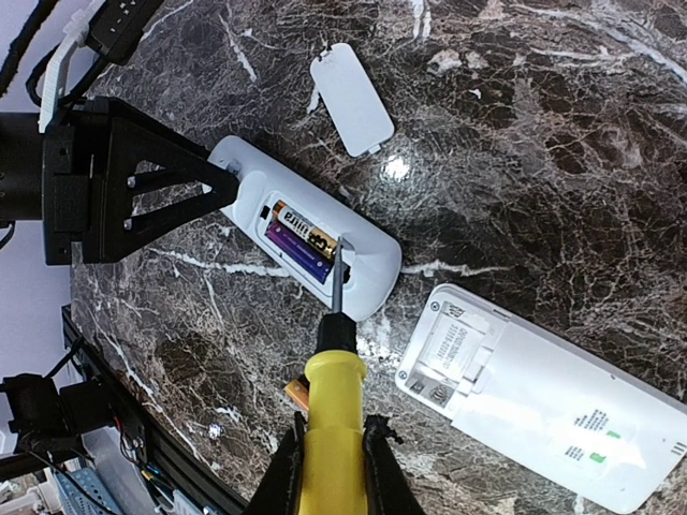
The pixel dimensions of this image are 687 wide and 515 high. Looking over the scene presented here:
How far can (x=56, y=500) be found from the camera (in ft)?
2.54

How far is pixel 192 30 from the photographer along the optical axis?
0.826 ft

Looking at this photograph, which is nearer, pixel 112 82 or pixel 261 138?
pixel 261 138

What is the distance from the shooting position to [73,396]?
334 mm

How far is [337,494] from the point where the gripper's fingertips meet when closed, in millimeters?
31

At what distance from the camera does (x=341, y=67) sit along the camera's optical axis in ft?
0.56

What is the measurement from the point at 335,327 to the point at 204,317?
0.17m

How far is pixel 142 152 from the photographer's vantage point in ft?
0.47

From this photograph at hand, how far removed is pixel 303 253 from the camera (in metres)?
0.18

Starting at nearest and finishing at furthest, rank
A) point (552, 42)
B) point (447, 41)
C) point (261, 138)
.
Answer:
point (552, 42) → point (447, 41) → point (261, 138)

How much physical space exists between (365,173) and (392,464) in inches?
5.41

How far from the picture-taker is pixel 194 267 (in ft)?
0.85

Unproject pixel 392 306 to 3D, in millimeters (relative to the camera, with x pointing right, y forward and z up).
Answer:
(28, 175, -23)

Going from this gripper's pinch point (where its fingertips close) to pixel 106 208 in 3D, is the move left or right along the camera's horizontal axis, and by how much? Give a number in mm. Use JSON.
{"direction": "left", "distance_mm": 100}

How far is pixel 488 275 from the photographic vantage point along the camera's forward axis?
0.15 m

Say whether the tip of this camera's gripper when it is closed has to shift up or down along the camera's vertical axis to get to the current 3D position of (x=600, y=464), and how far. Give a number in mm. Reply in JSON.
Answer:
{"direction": "down", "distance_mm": 32}

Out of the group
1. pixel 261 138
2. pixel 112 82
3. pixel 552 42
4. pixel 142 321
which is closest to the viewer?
pixel 552 42

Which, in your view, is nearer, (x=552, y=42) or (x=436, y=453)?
(x=552, y=42)

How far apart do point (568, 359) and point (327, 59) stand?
0.585 ft

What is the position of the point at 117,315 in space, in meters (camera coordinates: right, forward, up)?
(-0.237, 0.353, -0.063)

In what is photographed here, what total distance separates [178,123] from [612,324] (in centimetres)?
30.9

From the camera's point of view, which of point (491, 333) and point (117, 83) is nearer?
point (491, 333)

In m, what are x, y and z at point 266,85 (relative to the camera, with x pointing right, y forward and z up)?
(-0.041, 0.209, 0.108)

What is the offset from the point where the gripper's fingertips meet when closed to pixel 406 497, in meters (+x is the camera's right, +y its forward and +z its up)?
(0.014, -0.033, 0.006)

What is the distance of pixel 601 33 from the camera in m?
0.11

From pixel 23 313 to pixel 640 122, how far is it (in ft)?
2.37

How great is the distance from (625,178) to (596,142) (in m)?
0.02
